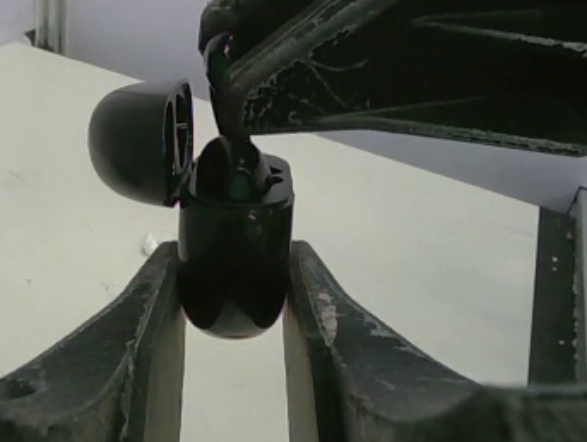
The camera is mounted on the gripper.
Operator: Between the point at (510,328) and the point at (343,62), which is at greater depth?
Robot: point at (510,328)
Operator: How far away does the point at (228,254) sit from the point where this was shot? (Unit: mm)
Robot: 117
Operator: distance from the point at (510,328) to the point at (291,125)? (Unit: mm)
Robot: 477
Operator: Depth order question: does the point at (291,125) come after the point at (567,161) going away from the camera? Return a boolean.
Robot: false
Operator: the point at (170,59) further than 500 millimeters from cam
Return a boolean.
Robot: true
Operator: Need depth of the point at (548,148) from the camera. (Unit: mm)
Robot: 137
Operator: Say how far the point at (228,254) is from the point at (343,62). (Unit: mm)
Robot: 39
